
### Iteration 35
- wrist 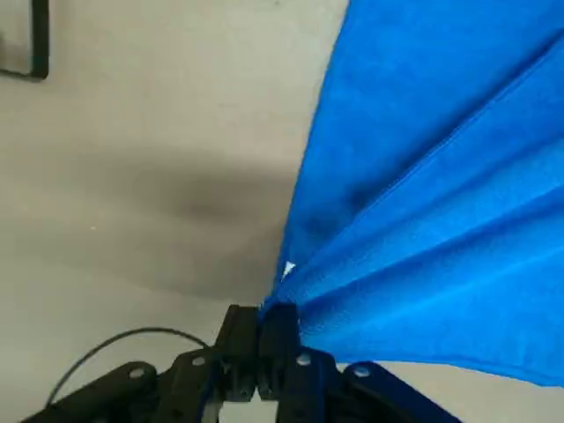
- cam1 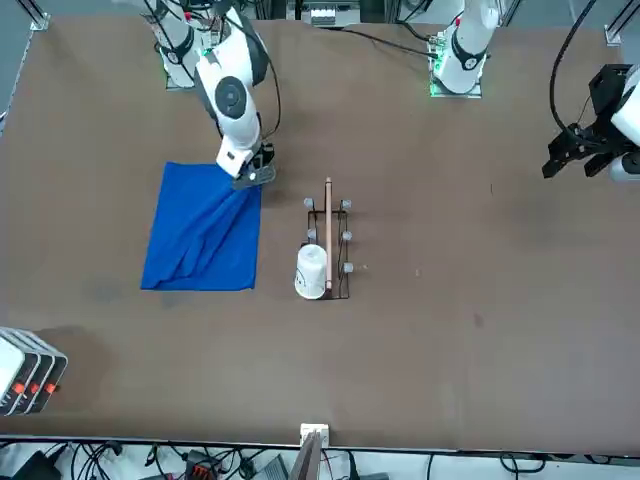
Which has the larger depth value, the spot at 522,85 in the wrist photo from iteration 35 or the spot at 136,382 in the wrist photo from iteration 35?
spot at 522,85 in the wrist photo from iteration 35


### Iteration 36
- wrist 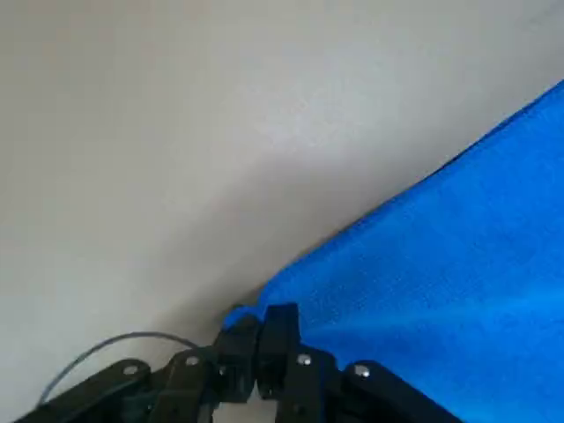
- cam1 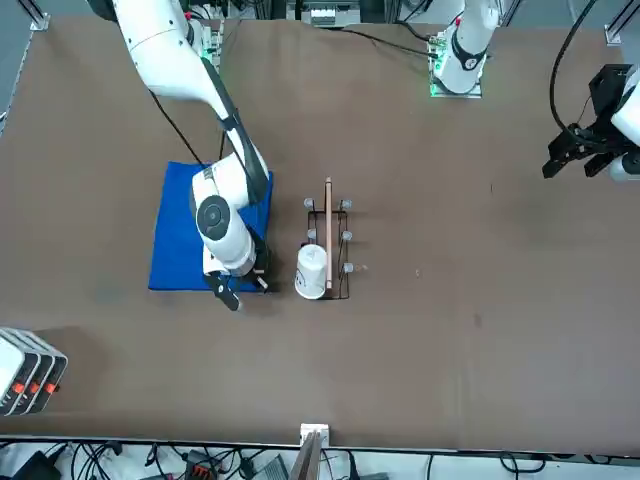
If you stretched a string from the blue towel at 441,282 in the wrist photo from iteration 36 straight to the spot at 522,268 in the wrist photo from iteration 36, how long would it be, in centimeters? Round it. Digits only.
5

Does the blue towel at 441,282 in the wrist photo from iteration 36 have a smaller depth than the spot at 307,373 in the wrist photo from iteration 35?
No.

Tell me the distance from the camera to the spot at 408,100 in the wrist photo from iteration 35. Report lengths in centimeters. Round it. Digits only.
21

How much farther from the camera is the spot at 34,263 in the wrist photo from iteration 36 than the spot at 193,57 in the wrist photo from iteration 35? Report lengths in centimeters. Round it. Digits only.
3

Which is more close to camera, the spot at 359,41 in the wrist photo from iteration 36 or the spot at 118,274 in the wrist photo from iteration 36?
spot at 359,41 in the wrist photo from iteration 36

